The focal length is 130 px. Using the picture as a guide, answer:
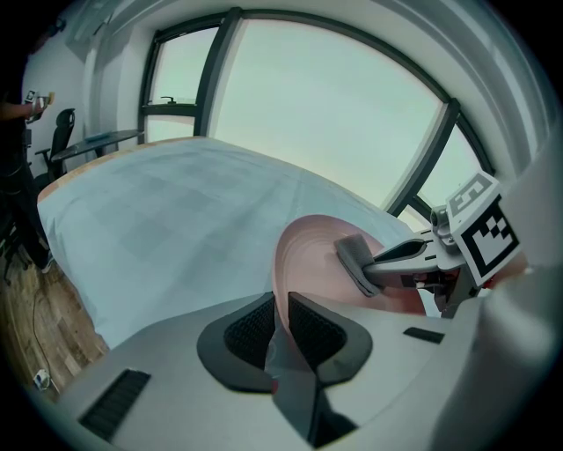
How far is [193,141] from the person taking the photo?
0.495 meters

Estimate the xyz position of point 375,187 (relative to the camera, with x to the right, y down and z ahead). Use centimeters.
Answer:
(71.9, -30.2, 87.7)

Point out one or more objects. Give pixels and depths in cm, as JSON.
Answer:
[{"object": "cloth", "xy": [356, 262], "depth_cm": 17.6}]

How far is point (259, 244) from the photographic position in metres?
0.172

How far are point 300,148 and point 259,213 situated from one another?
2.764 feet

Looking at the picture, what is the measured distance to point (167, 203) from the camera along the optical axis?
16.5cm

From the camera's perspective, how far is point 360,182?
89.0 centimetres

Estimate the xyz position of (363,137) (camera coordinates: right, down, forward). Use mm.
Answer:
(551, -594, 710)

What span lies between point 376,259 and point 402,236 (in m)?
0.455

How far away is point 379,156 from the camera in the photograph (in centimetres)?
74.8

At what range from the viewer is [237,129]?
0.867 meters

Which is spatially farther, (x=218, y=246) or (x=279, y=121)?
(x=279, y=121)

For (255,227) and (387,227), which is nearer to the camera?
(255,227)

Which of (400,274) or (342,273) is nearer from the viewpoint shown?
(400,274)

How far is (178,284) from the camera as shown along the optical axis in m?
0.099

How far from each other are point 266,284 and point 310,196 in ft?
0.958

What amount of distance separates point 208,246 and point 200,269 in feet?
0.106

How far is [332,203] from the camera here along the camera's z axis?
1.278ft
